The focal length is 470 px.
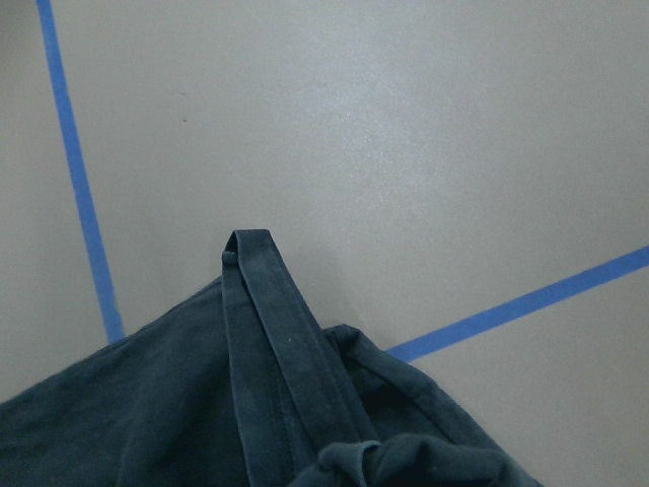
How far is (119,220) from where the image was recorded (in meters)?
0.283

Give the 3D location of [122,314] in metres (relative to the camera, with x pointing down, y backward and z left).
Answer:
(0.040, -0.264, 0.114)

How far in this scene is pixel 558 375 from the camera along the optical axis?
9.41 inches

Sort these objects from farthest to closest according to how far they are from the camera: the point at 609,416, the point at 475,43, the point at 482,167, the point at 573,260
the point at 475,43, the point at 482,167, the point at 573,260, the point at 609,416

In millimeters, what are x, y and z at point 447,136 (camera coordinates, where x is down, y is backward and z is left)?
(-65, -288, -75)

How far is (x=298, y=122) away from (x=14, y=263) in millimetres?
191

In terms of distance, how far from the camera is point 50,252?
279 mm

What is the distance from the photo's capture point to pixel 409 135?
29.0cm

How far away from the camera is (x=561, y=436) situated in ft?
0.754

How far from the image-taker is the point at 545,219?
0.267 meters

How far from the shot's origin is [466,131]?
0.288 meters

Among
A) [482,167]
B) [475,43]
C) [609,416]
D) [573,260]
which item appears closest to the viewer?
[609,416]

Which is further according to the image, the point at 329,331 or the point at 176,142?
the point at 176,142

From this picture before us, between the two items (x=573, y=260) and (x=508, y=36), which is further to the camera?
(x=508, y=36)

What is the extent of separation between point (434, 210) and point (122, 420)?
0.663 ft

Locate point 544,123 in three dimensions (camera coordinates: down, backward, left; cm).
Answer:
(-7.3, -28.7, -13.4)

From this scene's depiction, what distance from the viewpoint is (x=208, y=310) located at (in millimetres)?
255

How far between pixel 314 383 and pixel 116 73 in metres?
0.246

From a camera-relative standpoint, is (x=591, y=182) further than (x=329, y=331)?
Yes

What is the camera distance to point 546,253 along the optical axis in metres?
0.260

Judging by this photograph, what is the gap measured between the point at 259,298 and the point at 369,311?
6.0 cm

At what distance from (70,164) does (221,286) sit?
0.437 feet

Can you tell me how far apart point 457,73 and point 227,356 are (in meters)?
0.224
